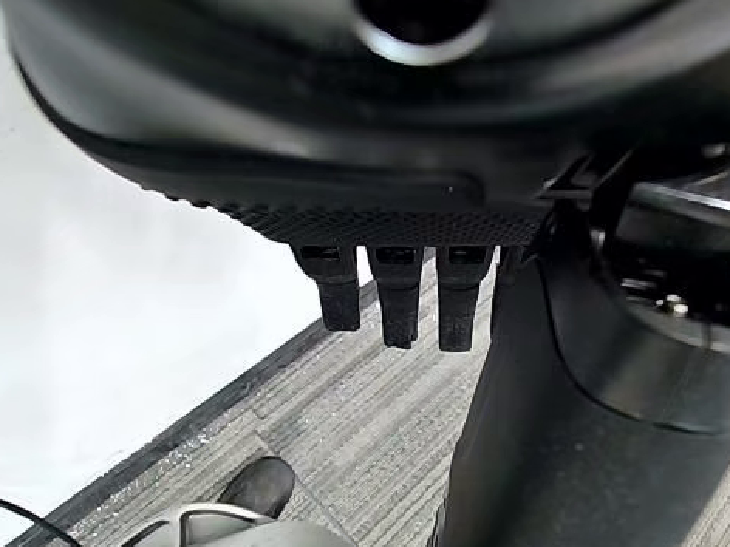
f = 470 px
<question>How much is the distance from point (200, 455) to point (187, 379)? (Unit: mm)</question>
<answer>96 mm</answer>
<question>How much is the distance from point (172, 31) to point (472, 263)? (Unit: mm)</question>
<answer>75 mm</answer>
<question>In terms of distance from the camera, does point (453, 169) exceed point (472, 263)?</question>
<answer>No</answer>
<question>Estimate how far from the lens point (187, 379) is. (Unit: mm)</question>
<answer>563 mm</answer>
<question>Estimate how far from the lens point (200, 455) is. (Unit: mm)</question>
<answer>576 mm</answer>
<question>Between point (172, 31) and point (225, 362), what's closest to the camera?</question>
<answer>Point (172, 31)</answer>
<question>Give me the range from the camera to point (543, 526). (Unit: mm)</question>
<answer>58 mm</answer>
